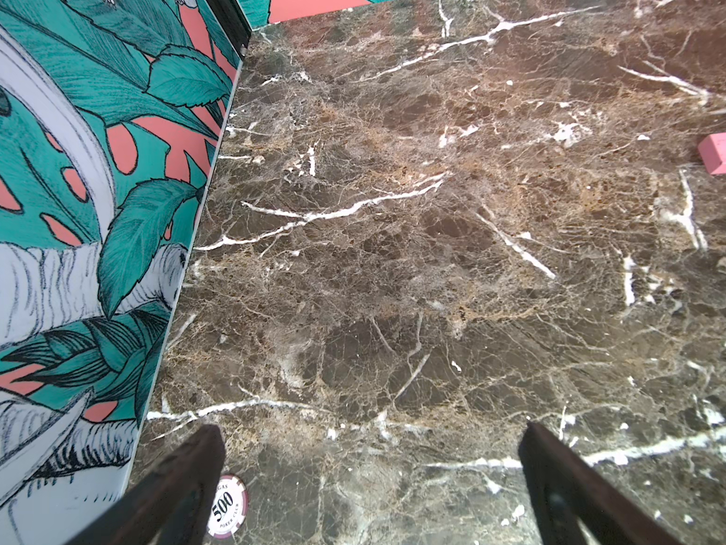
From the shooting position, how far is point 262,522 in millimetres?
252

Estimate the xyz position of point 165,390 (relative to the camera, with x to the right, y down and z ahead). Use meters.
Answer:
(-0.189, 0.105, 0.309)

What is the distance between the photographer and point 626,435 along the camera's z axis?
216 millimetres

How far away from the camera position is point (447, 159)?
0.32 meters

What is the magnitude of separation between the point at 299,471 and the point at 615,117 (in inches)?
16.33

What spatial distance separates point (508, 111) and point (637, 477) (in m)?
0.31

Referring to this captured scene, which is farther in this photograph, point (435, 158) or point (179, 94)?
point (179, 94)

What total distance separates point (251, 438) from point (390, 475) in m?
0.12

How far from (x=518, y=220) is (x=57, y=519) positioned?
0.47m

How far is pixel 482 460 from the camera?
23.2 centimetres

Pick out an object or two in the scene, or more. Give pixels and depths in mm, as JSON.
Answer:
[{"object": "poker chip", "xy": [227, 507], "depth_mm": 260}]

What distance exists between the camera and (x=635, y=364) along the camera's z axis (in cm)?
22.8

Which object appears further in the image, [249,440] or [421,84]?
[421,84]

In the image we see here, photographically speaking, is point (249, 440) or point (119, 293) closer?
point (249, 440)

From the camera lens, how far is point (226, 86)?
496 mm

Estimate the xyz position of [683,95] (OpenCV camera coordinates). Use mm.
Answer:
(304, -157, 285)

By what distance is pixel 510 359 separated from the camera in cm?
24.8

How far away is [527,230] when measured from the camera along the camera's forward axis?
0.28m
